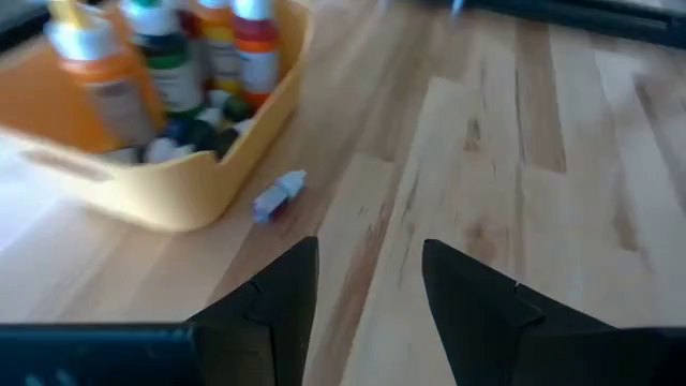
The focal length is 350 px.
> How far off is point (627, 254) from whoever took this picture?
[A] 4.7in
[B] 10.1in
[B]
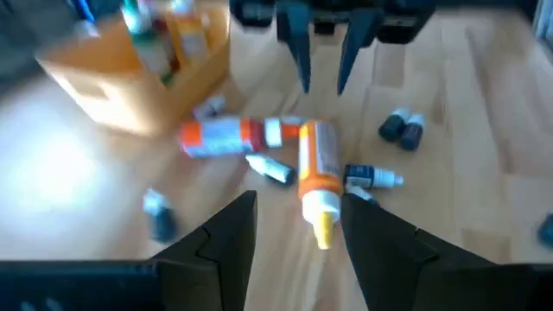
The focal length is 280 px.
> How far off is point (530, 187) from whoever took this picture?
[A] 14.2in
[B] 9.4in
[B]
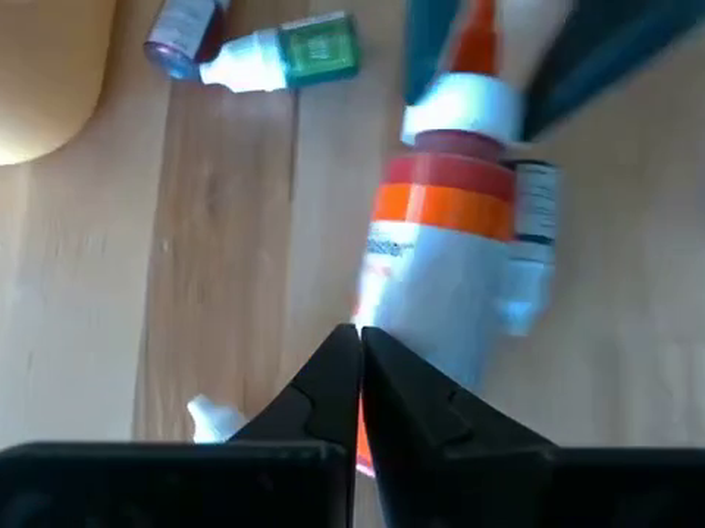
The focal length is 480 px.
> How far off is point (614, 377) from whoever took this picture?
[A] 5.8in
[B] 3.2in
[A]
